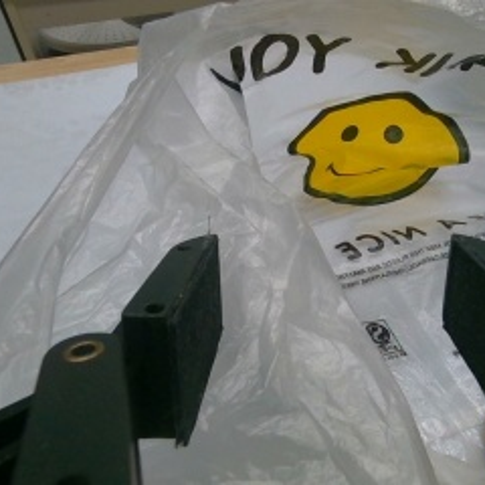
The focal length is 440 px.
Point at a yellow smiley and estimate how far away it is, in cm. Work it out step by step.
Pixel: (376, 144)
Opposite edges: (308, 168), (457, 128)
Apparent size = √((457 − 308)² + (168 − 128)²) = 154 px
Physical size ≈ 9.4 cm
Depth = focal length × physical size / apparent size = 440 × 9.4 / 154 = 26.9 cm
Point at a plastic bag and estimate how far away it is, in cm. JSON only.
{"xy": [314, 415], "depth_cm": 17.2}
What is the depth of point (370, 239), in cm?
25.1
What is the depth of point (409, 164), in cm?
27.4
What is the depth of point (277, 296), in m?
0.210
